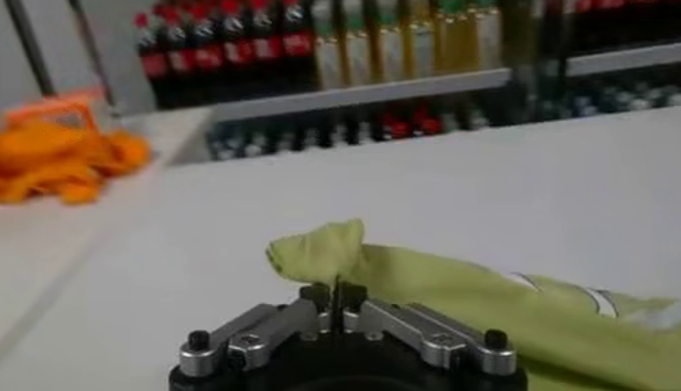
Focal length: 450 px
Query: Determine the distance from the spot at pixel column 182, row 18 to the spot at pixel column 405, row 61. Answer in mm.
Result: 535 millimetres
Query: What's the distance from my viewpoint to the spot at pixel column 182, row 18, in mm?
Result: 1022 millimetres
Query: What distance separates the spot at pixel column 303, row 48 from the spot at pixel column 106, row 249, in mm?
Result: 723 millimetres
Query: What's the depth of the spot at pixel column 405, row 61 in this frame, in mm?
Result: 1047 millimetres
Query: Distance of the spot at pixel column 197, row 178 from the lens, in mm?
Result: 557 millimetres
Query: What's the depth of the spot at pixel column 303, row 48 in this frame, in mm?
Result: 1024 millimetres
